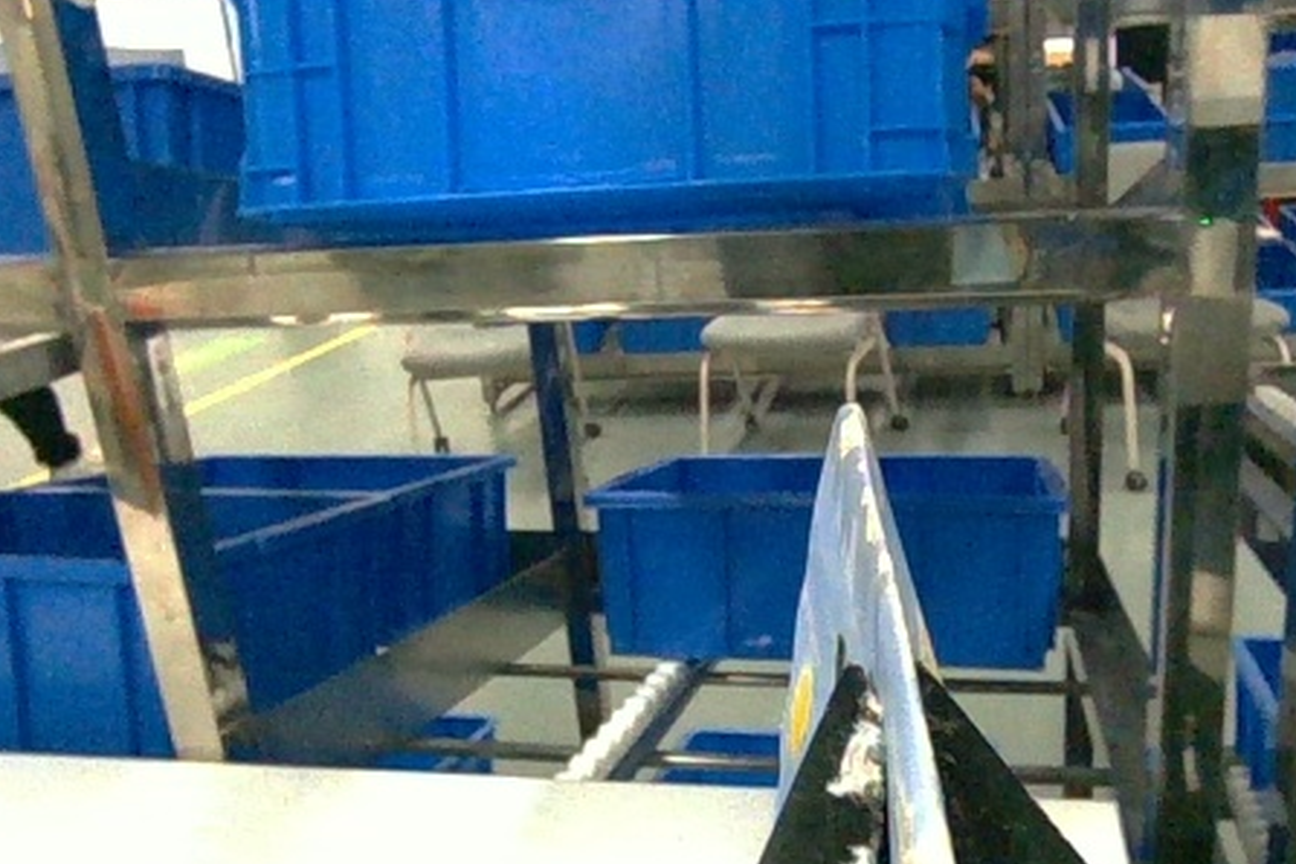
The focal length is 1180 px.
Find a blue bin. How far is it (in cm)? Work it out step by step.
Position in the image: (743, 36)
Opposite edges: (246, 85), (966, 29)
Apparent span = sqrt((966 - 246)^2 + (85 - 29)^2) = 722 px
Physical span ≈ 39.6 cm
Distance from the camera = focal length * physical span / apparent span = 1180 * 39.6 / 722 = 64.7 cm
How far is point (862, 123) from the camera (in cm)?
59.0
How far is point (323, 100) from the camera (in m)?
0.638
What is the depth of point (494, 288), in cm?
63.8
